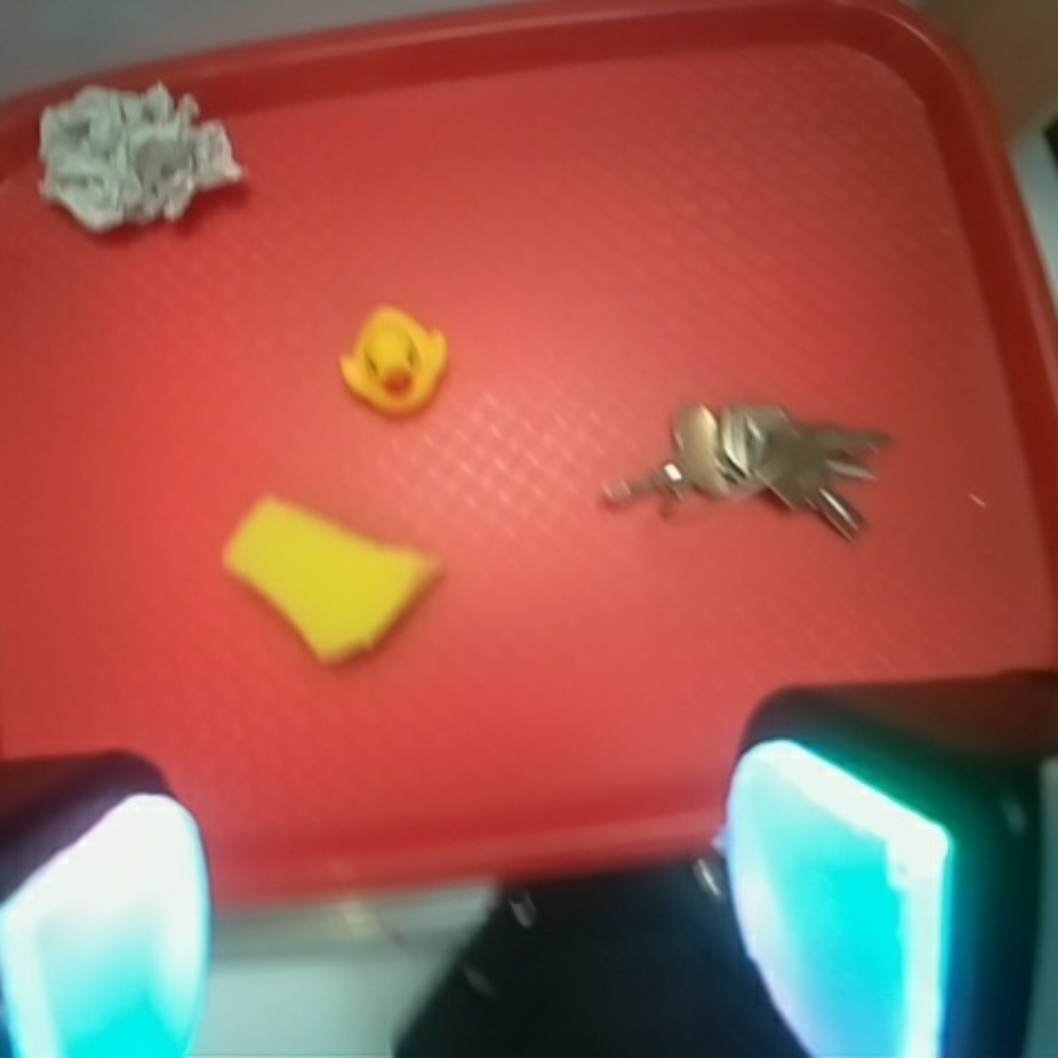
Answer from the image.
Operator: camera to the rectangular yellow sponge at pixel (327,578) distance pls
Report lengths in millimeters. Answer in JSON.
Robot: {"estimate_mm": 224}
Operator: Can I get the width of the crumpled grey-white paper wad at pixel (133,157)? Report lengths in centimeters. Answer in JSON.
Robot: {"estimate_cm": 4.6}
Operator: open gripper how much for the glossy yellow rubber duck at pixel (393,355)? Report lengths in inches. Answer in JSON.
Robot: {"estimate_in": 1.2}
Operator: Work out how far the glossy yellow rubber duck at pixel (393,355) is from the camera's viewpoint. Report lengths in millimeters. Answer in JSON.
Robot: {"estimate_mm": 227}
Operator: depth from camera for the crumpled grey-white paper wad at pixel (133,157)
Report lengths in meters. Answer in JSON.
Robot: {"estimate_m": 0.234}
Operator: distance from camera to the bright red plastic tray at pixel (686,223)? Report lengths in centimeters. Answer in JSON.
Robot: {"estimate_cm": 25.9}
